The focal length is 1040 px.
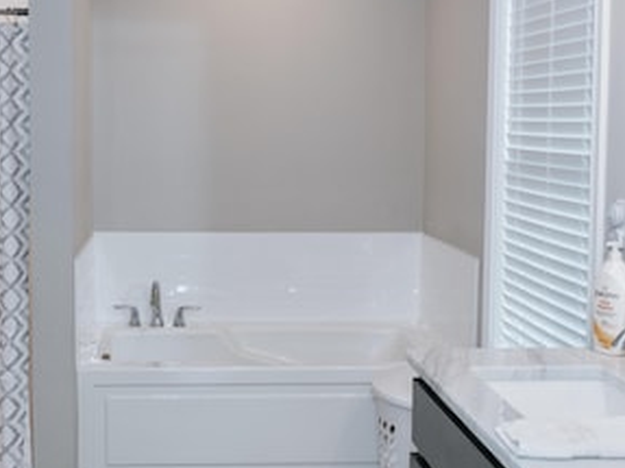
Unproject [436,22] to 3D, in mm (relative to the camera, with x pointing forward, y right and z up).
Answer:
(4478, 529, 908)

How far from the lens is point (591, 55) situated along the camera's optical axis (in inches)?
113

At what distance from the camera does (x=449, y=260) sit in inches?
168

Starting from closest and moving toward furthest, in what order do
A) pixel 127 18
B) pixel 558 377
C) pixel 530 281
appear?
pixel 558 377 < pixel 530 281 < pixel 127 18

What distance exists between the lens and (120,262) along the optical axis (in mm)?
4596

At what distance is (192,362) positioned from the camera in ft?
14.6

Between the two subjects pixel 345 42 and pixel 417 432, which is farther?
pixel 345 42

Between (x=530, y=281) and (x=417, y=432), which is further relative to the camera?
(x=530, y=281)

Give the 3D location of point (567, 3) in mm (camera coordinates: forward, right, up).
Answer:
(3038, 732, 667)

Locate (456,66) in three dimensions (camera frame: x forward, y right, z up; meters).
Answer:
(4.16, 0.57, 0.67)

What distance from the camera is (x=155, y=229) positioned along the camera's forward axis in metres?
4.60

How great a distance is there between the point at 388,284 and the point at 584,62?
2.03m

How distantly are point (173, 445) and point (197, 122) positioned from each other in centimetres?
144

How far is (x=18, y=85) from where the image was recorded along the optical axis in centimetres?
369

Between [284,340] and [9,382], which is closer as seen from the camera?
[9,382]

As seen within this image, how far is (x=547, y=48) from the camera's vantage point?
3189 mm

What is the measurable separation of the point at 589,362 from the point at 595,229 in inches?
19.5

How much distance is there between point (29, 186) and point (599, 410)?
2.20 meters

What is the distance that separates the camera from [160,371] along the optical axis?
12.8 ft

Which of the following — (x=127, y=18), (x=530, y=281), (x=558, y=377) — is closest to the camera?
(x=558, y=377)

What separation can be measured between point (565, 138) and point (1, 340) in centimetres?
211

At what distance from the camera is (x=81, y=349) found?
3.95m

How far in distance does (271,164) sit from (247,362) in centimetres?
90
